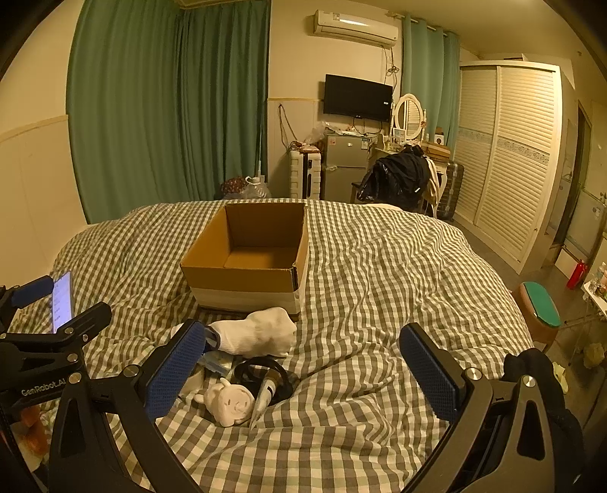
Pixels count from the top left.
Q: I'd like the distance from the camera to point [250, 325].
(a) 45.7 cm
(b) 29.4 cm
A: (b)
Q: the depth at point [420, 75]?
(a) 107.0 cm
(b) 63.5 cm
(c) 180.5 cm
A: (c)
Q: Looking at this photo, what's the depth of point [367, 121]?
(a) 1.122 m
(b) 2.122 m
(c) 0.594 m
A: (b)
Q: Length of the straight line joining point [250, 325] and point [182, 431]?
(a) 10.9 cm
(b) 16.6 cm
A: (b)
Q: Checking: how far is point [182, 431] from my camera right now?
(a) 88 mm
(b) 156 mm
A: (b)
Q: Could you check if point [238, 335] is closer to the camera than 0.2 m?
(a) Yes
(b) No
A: (b)
